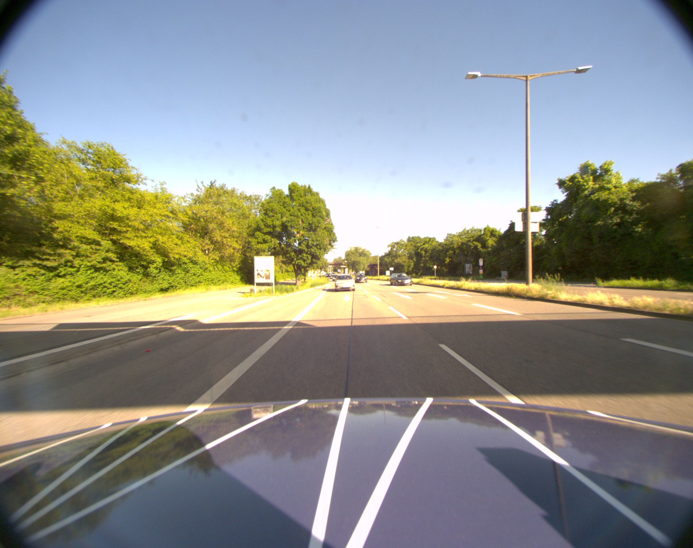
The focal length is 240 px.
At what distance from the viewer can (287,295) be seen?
19.2m

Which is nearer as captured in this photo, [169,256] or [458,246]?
[169,256]

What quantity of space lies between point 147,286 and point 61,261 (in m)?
5.08

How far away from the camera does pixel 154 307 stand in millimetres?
12774

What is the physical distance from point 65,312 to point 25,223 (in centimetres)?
380

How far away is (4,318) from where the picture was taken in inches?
338

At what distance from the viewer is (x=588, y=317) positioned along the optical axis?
24.7 feet

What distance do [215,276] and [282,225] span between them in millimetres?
8368

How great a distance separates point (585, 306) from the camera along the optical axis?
9313 mm

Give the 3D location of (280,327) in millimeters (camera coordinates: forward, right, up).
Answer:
(8051, -2236, -1676)

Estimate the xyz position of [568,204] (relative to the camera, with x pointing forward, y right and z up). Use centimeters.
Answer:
(3062, 2778, 903)

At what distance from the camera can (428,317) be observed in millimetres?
8383

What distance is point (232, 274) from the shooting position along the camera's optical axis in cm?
2809

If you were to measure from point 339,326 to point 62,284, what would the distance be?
13168 mm

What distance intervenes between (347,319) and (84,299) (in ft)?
43.4

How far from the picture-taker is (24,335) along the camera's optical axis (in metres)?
6.96

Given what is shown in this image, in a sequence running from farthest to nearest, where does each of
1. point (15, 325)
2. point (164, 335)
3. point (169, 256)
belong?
1. point (169, 256)
2. point (15, 325)
3. point (164, 335)

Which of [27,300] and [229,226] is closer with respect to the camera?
[27,300]

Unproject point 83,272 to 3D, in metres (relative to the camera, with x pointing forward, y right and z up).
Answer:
(11.96, -12.98, 0.19)

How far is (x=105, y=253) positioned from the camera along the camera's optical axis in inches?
500

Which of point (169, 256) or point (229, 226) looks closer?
point (169, 256)

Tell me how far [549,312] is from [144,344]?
12.3 metres

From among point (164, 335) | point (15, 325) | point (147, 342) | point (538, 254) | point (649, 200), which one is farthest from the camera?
point (538, 254)
